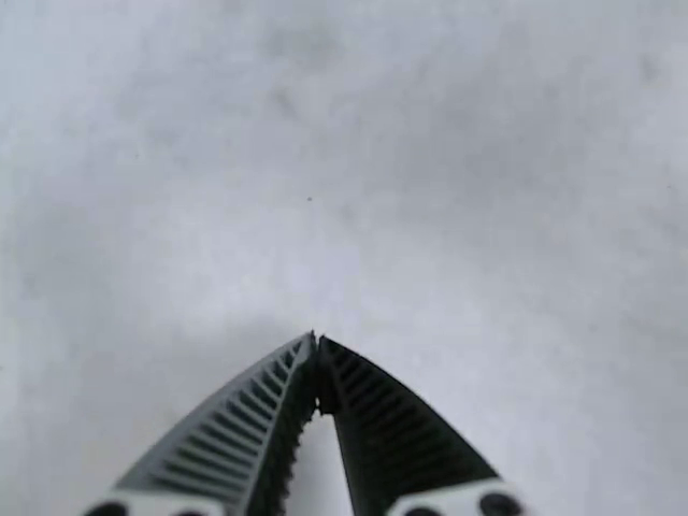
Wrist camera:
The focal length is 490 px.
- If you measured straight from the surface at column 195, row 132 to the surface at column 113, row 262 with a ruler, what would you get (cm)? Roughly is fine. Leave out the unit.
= 5
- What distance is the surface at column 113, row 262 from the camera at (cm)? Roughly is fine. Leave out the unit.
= 15
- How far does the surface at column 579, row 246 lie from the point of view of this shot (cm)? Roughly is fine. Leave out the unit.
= 13
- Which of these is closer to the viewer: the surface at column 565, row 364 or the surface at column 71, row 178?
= surface at column 565, row 364
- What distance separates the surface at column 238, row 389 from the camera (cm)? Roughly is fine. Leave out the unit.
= 11
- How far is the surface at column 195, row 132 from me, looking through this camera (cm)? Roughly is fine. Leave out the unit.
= 15
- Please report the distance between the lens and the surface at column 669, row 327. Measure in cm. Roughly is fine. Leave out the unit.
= 13
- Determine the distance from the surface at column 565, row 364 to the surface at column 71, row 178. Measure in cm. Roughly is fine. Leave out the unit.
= 15
